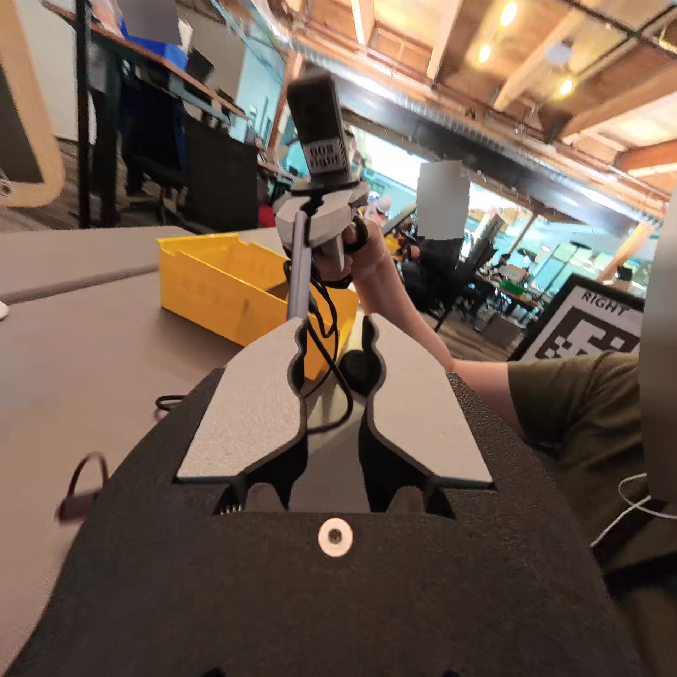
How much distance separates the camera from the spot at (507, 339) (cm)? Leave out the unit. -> 411.5
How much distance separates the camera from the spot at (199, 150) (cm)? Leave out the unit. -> 122.0
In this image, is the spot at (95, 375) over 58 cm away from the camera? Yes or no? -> no
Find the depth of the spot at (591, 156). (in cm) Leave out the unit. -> 477.5
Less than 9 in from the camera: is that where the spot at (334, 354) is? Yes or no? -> no
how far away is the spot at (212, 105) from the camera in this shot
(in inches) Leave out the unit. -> 90.7
